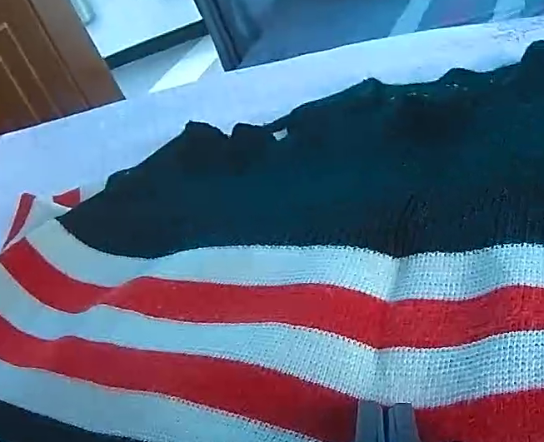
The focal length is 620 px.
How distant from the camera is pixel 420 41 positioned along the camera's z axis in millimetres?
365

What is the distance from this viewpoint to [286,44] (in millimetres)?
1362

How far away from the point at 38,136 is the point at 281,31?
96.2 cm

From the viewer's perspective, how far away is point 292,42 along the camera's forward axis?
1345 millimetres

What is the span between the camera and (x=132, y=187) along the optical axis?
0.332m

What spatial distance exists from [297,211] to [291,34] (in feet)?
3.996

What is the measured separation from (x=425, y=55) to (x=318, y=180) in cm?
12.8

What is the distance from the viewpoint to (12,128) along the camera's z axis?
7.209 feet

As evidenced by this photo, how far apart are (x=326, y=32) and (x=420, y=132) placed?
1.126 metres

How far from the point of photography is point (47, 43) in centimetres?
233.6

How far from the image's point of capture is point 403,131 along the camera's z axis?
268 mm

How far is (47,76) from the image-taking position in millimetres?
2326

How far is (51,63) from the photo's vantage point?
2341 millimetres

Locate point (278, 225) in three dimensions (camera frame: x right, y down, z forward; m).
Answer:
(0.003, 0.002, 0.253)

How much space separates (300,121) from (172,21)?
350.7 cm

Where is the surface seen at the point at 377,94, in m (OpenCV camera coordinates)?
(0.052, -0.064, 0.306)

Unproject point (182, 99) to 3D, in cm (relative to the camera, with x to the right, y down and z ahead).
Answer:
(-7.1, -9.3, 46.9)
